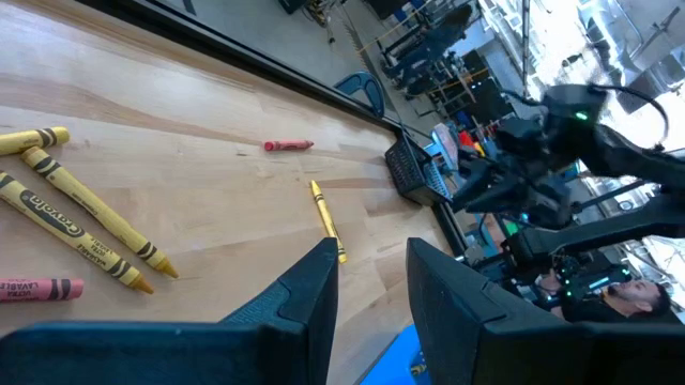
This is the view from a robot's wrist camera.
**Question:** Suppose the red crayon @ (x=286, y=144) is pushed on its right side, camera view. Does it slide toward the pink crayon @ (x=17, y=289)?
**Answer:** yes

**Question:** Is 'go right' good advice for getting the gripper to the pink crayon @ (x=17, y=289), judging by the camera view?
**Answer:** no

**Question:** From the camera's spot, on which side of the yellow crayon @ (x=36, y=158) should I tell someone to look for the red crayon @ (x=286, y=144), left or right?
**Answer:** right

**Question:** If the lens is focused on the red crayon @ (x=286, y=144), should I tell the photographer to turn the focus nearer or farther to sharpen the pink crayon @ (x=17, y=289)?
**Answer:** nearer

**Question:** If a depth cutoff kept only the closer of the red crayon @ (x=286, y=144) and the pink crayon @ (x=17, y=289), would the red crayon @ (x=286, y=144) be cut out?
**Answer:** yes

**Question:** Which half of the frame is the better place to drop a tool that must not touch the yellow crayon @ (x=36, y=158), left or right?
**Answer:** right

